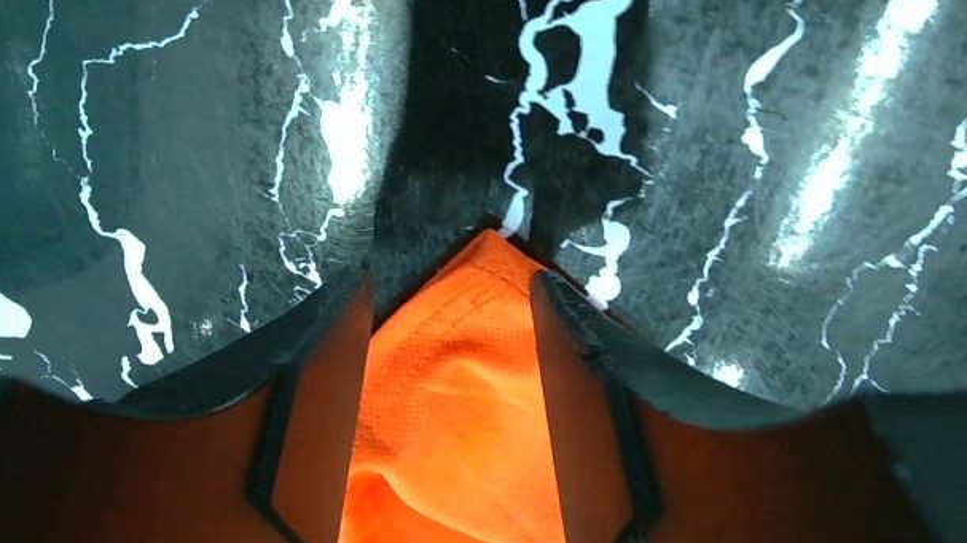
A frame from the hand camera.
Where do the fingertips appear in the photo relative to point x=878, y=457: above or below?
above

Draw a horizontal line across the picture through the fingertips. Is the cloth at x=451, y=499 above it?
no

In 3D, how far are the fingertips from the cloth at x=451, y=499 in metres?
0.074

